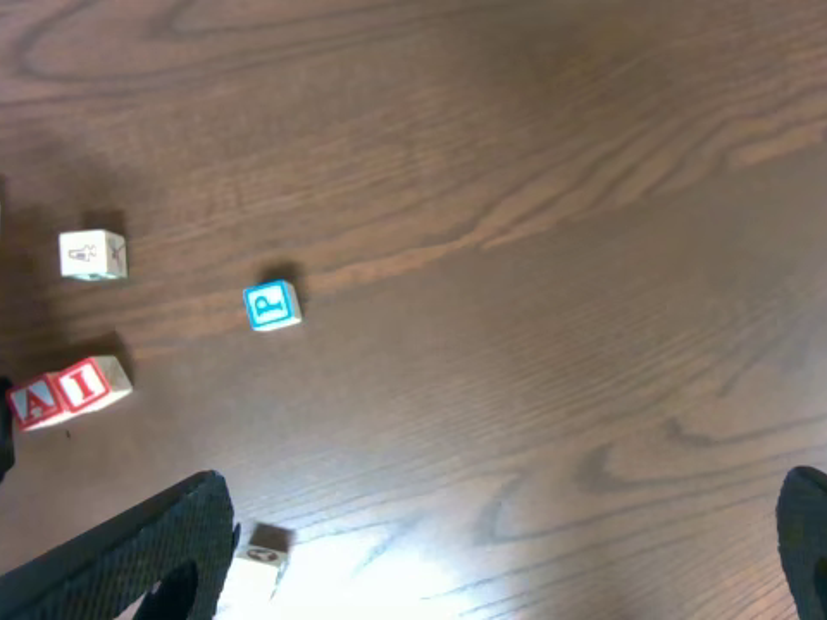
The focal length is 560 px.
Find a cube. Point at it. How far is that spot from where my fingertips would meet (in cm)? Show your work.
Where the fingertips would meet: pixel (495, 512), depth ≈ 9.5 cm
Cube: pixel (37, 400), depth ≈ 37.7 cm
Forward = object depth − fingertip depth = 37.7 − 9.5 = 28.2 cm
Right of the fingertips ≈ -31.3 cm
Down from the fingertips ≈ 2.9 cm
Total distance = √(forward² + right² + down²) = √(28.2² + (-31.3)² + 2.9²) = 42.2 cm
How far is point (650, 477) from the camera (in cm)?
45.4
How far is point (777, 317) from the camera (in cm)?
47.8
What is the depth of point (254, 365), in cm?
42.6
